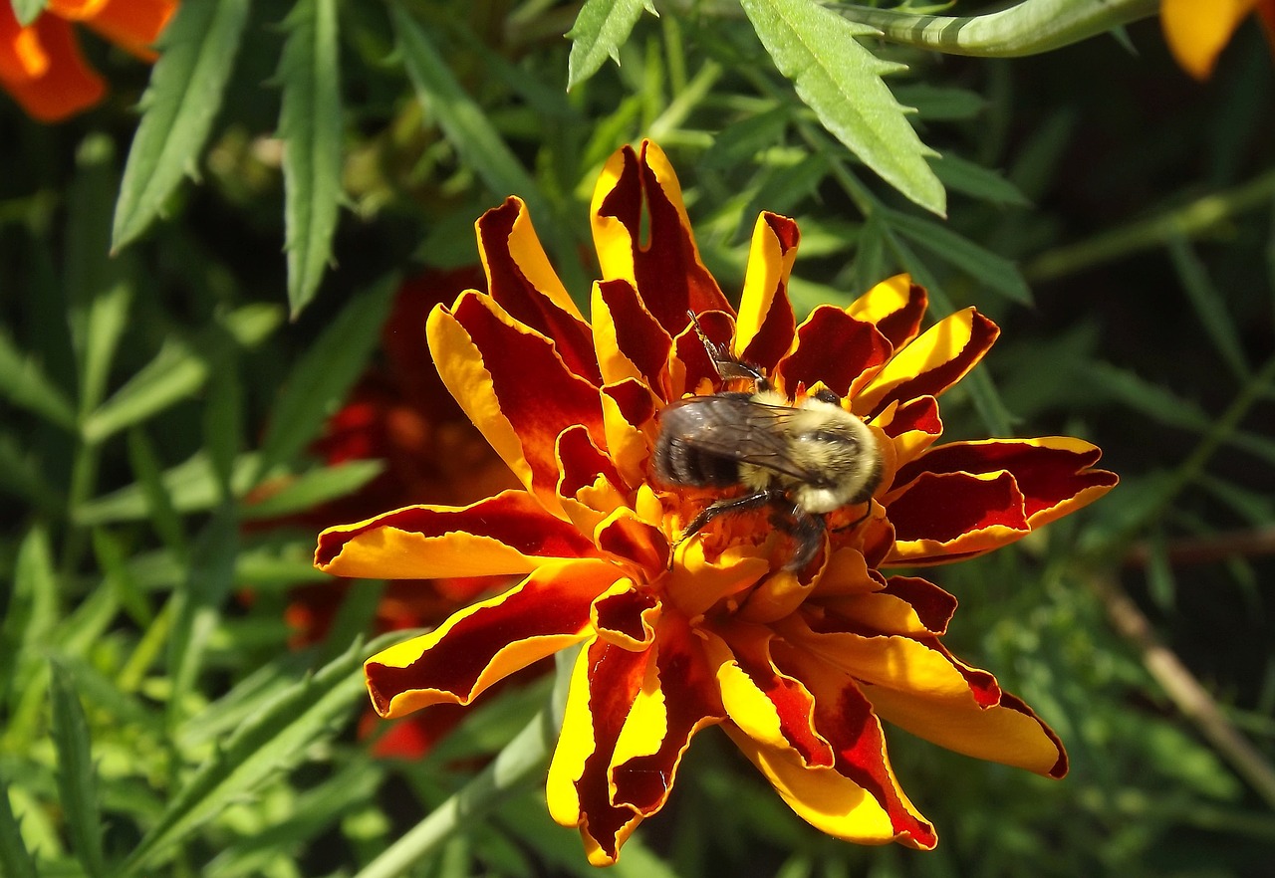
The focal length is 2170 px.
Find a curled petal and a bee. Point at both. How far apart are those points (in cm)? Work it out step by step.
Curled petal: at (453, 542), depth ≈ 13.9 cm
Bee: at (766, 454), depth ≈ 15.2 cm
Difference in the image plane ≈ 2.2 cm
Depth difference = 15.2 − 13.9 = 1.3 cm
Straight-line distance = √(difference in the image plane² + depth difference²) = √(2.2² + 1.3²) = 2.6 cm
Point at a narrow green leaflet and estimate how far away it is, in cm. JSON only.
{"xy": [258, 755], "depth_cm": 16.8}
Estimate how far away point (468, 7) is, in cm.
19.2
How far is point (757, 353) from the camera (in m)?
0.154
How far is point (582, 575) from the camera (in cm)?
14.5
